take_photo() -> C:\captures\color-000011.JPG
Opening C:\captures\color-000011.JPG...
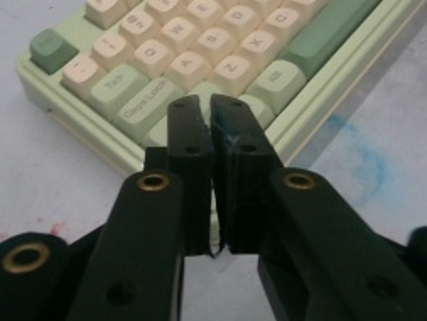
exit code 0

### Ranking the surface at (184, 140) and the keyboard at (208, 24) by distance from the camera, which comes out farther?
keyboard at (208, 24)

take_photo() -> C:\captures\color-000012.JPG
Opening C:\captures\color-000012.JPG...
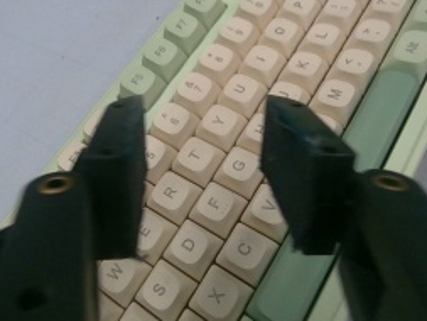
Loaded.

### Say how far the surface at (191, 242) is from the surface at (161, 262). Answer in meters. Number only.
0.014

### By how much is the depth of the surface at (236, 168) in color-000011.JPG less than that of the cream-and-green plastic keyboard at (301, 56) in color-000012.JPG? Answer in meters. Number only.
0.086

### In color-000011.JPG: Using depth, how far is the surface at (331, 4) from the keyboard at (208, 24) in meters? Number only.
0.060

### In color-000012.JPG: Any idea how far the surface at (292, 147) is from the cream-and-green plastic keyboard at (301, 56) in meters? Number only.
0.093

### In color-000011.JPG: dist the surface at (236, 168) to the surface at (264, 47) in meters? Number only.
0.099

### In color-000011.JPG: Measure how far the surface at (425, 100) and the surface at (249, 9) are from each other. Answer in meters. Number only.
0.094

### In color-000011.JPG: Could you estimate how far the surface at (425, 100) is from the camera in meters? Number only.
0.177

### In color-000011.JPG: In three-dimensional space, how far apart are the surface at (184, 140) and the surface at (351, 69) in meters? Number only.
0.112

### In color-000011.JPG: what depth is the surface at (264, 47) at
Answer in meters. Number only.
0.166

